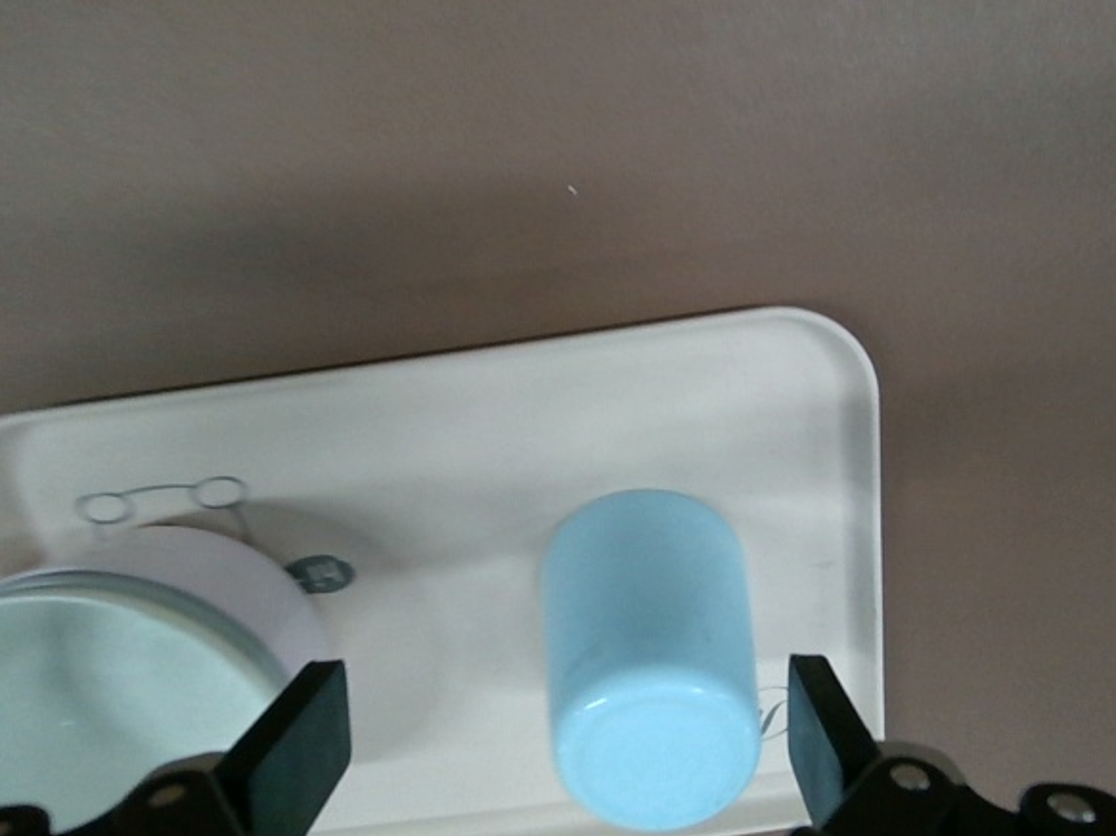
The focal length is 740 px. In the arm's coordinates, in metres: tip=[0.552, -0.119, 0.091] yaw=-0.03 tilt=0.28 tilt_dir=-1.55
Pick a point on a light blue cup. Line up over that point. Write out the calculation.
Light blue cup: pixel (647, 630)
Where the gripper would land: (583, 468)
Offset right in the picture ≈ 0.019 m
Offset up in the picture ≈ -0.019 m
Picture right, in the arm's axes = (cos(yaw), sin(yaw)) = (cos(-0.03), sin(-0.03)) = (1.000, -0.030)
Picture up, in the arm's axes = (-sin(yaw), cos(yaw)) = (0.030, 1.000)
Move = offset right × picture right + offset up × picture up = 0.019 × (1.000, -0.030) + (-0.019) × (0.030, 1.000) = (0.018, -0.020) m
Target = tip + move = (0.552, -0.119) + (0.018, -0.020) = (0.570, -0.139) m
Distance to move = √(0.018² + (-0.020)²) = 0.027 m
Lined up to begin with (within 0.02 m)? 0.027 ≥ 0.02, so no
